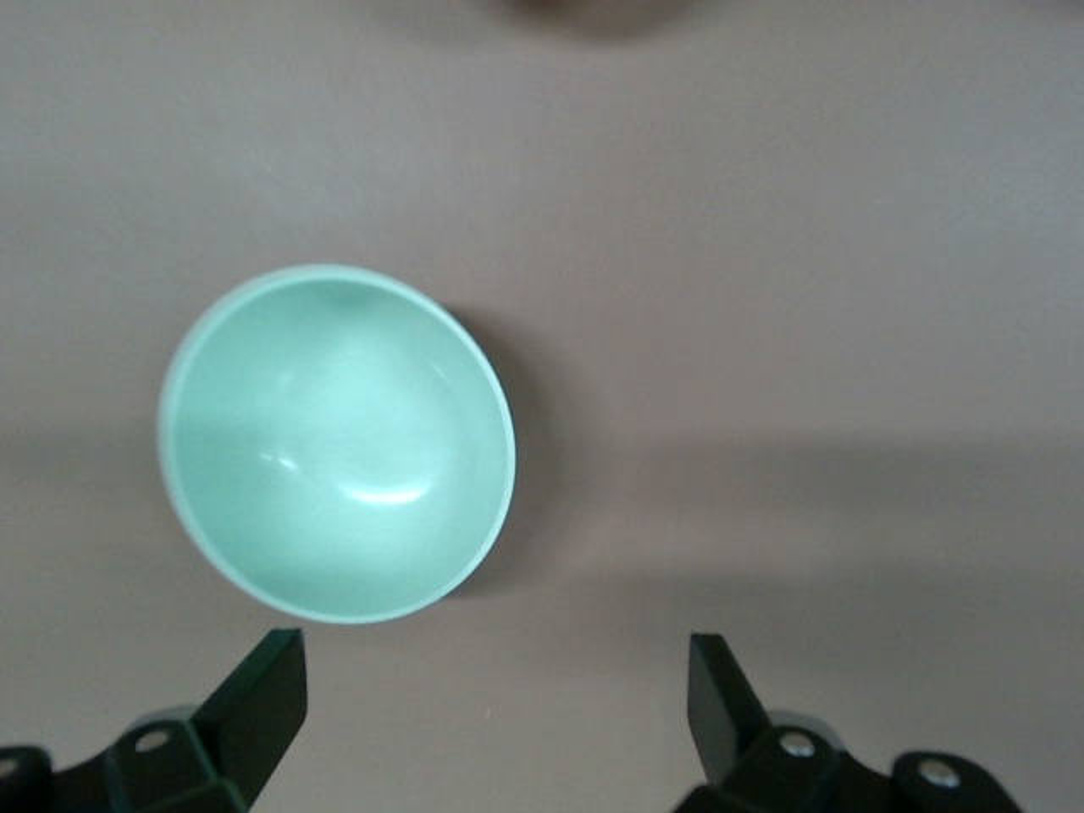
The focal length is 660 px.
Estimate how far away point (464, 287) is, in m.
0.285
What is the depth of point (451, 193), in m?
0.279
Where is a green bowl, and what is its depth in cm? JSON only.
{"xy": [336, 444], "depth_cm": 29.0}
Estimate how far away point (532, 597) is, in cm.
30.5
